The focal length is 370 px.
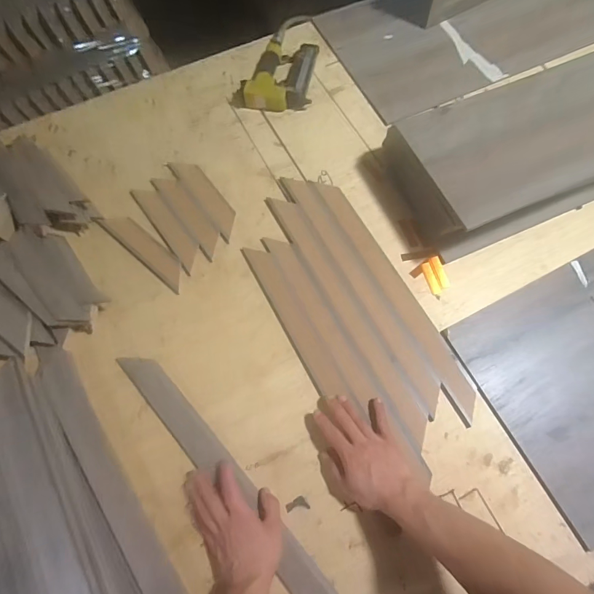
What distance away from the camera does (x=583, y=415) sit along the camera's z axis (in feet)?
1.776

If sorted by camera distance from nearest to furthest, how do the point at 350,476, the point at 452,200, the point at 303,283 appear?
the point at 350,476 < the point at 452,200 < the point at 303,283

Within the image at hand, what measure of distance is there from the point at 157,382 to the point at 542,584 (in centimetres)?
56.2

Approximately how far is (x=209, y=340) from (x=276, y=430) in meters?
0.191

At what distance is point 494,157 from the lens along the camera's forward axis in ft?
2.256

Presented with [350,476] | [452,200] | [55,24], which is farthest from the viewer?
[55,24]

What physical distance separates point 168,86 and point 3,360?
2.155 ft

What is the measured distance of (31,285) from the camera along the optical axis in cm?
66.6

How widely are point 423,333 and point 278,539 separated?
1.232ft

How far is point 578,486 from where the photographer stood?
0.507 metres

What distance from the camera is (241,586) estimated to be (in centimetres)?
45.2

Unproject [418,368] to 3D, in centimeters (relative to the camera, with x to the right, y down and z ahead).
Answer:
(19.8, 11.7, 58.2)

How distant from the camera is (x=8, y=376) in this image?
2.003 feet

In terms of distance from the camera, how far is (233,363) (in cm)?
62.9

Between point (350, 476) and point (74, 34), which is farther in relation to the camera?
point (74, 34)

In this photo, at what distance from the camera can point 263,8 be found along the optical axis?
2329 mm

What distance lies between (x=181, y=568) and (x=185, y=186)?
0.655 m

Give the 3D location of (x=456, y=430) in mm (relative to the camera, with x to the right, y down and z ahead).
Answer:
(250, 210, 549)

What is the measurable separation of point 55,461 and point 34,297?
26.6 cm

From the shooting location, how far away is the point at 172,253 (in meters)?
0.712

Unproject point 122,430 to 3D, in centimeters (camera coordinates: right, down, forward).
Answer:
(-26.5, 20.9, 59.0)

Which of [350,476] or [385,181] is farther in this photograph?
[385,181]
